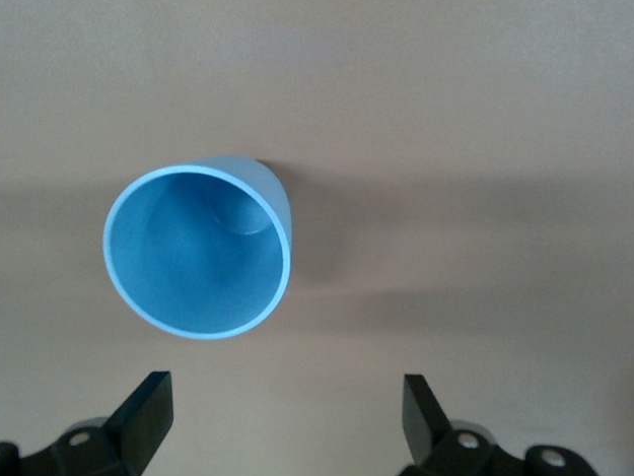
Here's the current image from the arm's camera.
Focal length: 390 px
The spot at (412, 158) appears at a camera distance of 25 cm.
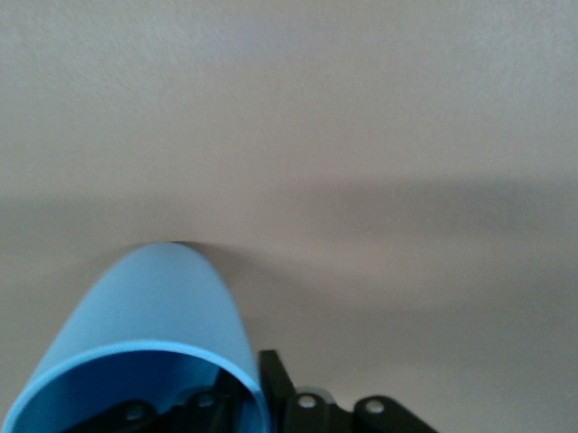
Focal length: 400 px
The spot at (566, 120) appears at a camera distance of 20 cm.
